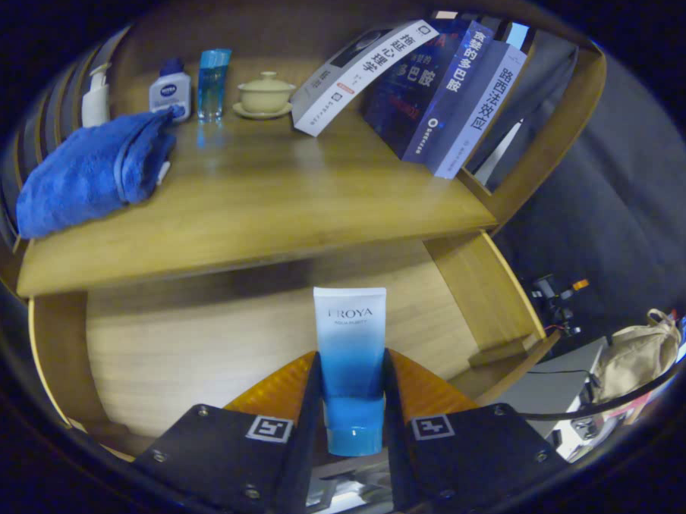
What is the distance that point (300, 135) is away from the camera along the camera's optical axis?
0.273m

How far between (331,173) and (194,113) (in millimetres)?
268

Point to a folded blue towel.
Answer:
[95, 173]

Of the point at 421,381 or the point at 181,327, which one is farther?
the point at 181,327

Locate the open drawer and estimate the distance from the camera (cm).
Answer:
[190, 343], 20.3 cm

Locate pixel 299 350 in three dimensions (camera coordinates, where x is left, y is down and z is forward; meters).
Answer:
(0.045, 0.108, 0.231)

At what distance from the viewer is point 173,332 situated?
0.203 metres

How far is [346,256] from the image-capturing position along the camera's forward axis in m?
0.310

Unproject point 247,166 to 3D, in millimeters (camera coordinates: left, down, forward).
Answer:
(92, -99, 209)

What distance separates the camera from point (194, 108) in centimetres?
25.5

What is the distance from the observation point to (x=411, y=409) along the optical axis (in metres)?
0.076

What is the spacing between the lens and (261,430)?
58 mm

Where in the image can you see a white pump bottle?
[95, 95]

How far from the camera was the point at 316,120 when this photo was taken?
249 mm

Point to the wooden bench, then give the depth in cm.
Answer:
[288, 199], 19.1 cm

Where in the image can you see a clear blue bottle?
(212,82)

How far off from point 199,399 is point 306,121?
0.361m

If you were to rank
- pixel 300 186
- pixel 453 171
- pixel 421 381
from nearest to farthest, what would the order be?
pixel 421 381 < pixel 300 186 < pixel 453 171

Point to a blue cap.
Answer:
(172,67)

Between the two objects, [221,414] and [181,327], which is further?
[181,327]

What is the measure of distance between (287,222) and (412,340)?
8.04 inches

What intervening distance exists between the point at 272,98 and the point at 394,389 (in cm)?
36.3

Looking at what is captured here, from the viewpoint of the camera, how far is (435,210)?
23.1 centimetres
